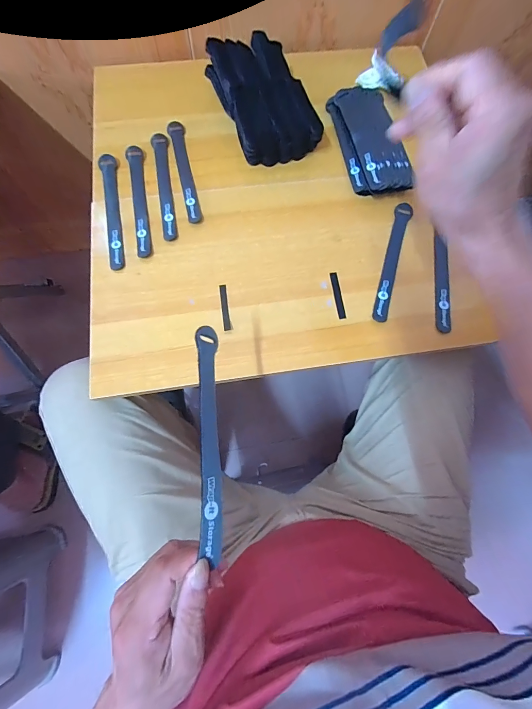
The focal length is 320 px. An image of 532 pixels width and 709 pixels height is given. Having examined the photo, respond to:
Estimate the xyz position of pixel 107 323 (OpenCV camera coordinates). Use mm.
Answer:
(-205, -40, 411)

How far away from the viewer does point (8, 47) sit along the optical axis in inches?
21.21

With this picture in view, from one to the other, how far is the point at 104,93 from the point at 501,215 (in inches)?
25.30

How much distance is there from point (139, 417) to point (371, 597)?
0.324 metres

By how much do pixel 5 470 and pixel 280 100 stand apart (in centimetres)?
89.3

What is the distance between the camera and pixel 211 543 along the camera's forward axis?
24.0 cm

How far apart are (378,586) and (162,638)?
0.175m

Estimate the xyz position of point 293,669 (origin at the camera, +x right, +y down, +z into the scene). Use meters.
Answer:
(0.019, 0.224, 0.225)

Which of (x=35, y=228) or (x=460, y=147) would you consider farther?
(x=35, y=228)

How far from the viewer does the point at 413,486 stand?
420 millimetres

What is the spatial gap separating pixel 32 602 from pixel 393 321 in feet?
2.928

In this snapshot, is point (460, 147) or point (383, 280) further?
point (383, 280)

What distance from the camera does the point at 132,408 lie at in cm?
42.2

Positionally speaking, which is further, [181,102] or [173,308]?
[181,102]

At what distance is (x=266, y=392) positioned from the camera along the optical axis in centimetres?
86.6

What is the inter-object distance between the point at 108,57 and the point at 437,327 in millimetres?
716

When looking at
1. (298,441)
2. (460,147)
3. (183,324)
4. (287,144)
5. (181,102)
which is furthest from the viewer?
(298,441)

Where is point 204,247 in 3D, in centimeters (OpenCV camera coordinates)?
(-8.7, -15.3, 45.2)

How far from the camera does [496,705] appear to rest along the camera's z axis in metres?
0.181

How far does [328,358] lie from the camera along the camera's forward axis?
0.412 metres

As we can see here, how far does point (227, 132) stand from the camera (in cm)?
51.7

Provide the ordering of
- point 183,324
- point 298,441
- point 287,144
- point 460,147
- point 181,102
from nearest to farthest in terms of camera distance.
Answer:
point 460,147
point 183,324
point 287,144
point 181,102
point 298,441

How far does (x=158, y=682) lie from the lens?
0.210 meters
